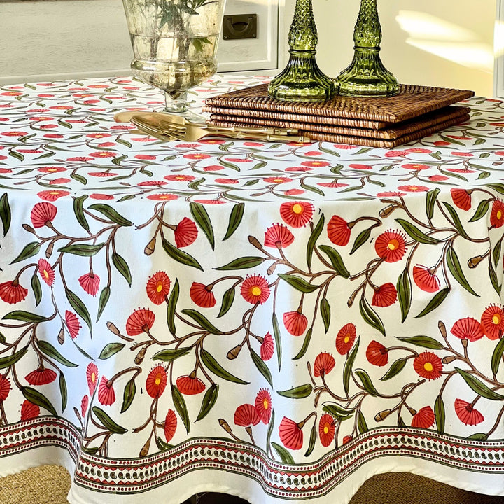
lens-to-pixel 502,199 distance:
127 centimetres
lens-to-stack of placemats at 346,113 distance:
147 centimetres
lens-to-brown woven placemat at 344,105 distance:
151 centimetres
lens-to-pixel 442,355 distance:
125 centimetres
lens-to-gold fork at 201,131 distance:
151 centimetres
